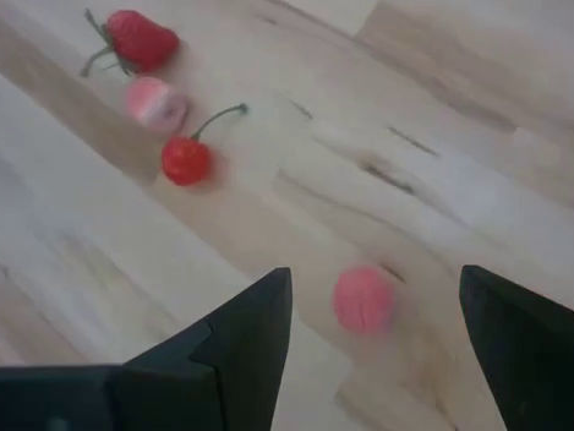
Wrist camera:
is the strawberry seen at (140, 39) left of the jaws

Yes

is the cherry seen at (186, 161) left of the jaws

Yes

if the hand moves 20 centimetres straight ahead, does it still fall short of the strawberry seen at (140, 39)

No

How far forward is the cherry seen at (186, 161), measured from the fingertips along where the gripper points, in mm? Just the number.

100

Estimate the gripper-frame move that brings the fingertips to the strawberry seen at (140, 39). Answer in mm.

119 to the left, 68 up, 136 forward

